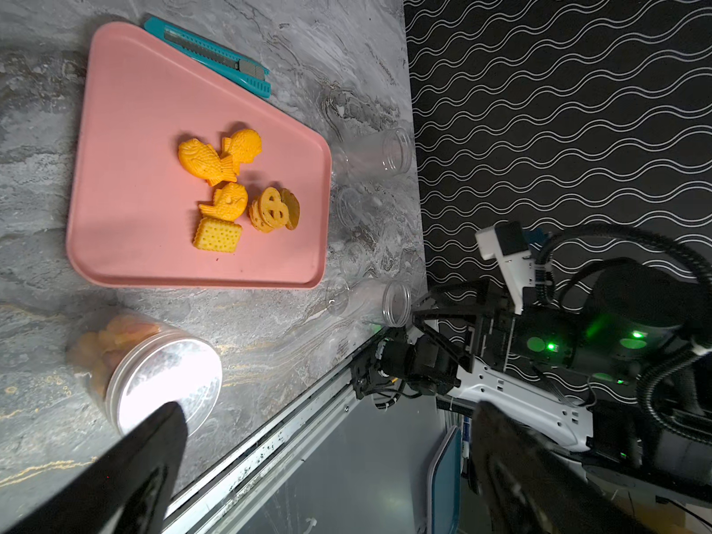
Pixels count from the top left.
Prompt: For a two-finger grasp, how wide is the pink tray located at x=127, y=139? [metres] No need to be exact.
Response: 0.22 metres

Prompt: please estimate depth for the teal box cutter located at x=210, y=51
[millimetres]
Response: 322 millimetres

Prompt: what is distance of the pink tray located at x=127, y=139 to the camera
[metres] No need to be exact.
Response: 0.27 metres

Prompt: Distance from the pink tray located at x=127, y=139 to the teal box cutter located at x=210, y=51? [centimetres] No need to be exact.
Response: 13 centimetres

